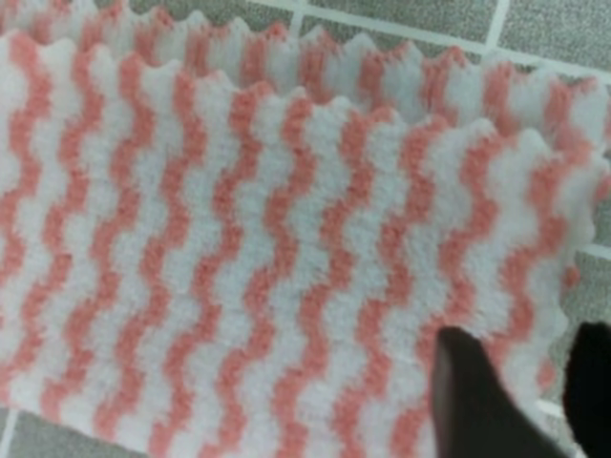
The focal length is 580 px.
Give the 3D distance separating the spot at pixel (440, 94) and the spot at pixel (534, 405). Reply in plain English. The distance from the spot at pixel (440, 94) to the spot at pixel (534, 405) is 7.7 centimetres.
So how far away from us is the spot at pixel (241, 117) in this picture? Reply in plain English. Seen from the camera, the spot at pixel (241, 117) lies at a depth of 14.9 centimetres.
What's the depth of the spot at pixel (227, 83) in this frame? Reply in plain English. The camera depth at the spot at pixel (227, 83) is 14.9 centimetres.
Let me know the depth of the spot at pixel (440, 94). Reply in plain English. The photo places the spot at pixel (440, 94) at a depth of 14.0 centimetres.
What's the z-distance of the spot at pixel (551, 83) from the camera? Reply in plain English. From where the picture was taken, the spot at pixel (551, 83) is about 13.5 centimetres away.
Can you tell how far the spot at pixel (370, 81) is from the camera? Reply in plain English. The distance between the lens and the spot at pixel (370, 81) is 14.3 centimetres.
